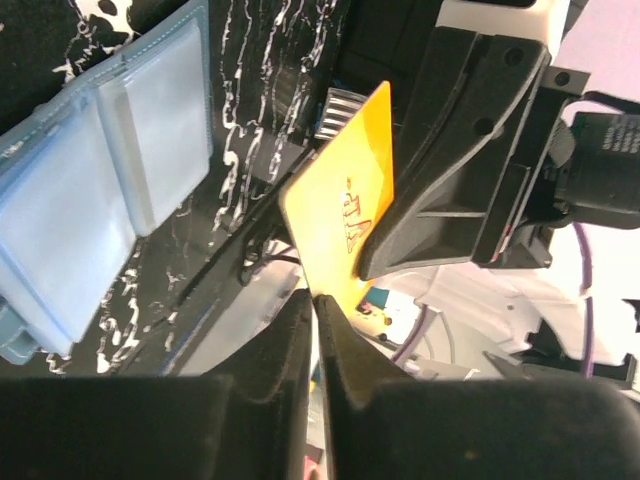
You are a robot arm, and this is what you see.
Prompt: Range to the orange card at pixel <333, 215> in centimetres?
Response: 13 cm or so.

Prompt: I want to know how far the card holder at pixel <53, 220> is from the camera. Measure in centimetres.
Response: The depth is 15 cm.

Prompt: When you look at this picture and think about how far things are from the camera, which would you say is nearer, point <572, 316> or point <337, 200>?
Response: Should be point <337, 200>.

